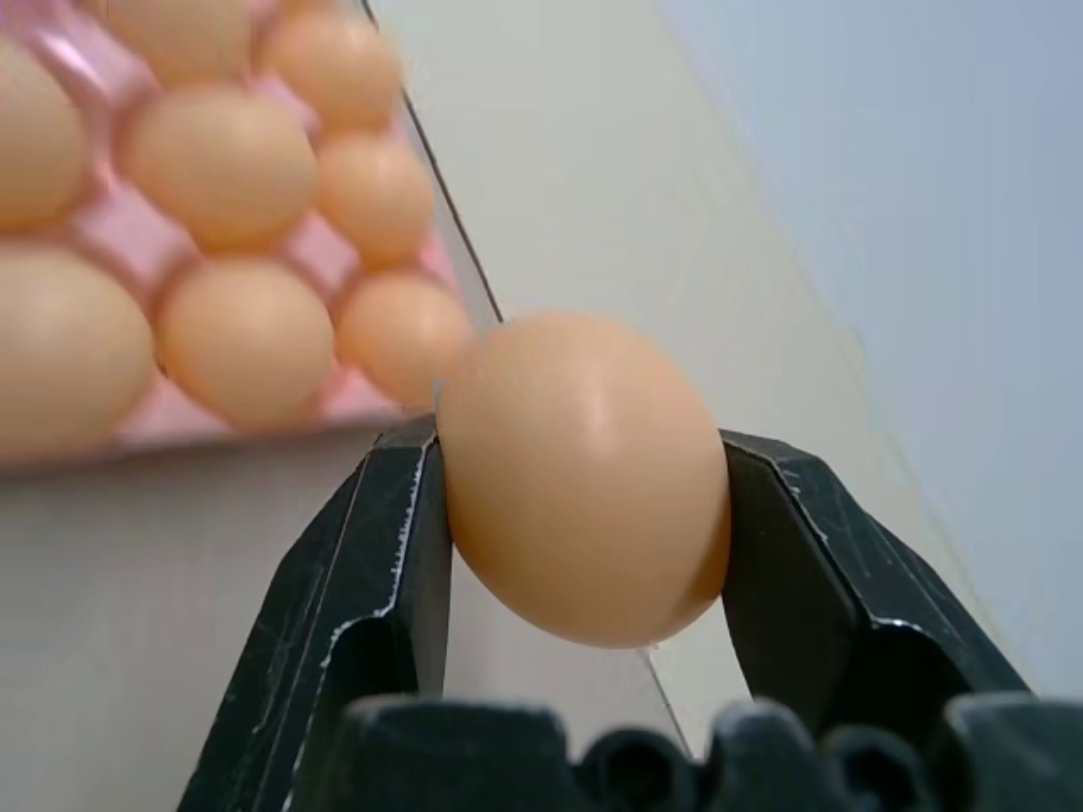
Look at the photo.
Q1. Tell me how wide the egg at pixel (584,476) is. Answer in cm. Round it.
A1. approx. 4 centimeters

